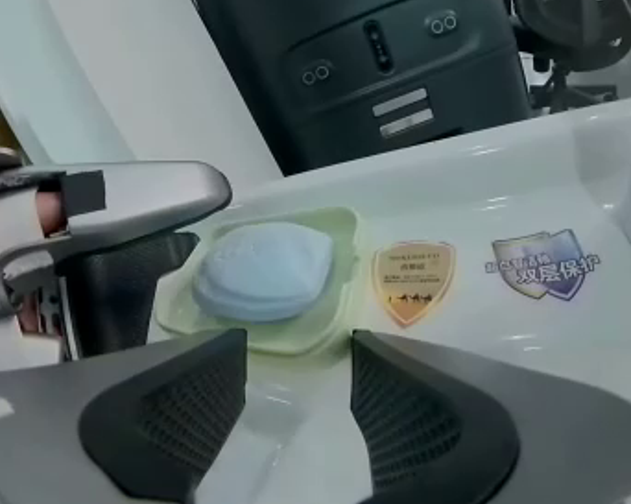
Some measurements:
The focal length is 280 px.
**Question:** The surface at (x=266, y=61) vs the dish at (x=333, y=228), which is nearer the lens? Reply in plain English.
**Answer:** The closer one is the dish at (x=333, y=228).

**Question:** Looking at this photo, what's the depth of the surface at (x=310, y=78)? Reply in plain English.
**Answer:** I'd say 0.415 metres.

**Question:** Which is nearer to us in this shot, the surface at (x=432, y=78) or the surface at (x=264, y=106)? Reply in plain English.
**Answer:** The surface at (x=432, y=78) is closer.

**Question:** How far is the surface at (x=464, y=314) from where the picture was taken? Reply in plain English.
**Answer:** It's about 0.107 metres away.

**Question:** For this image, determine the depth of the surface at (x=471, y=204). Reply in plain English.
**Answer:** About 0.129 metres from the camera.

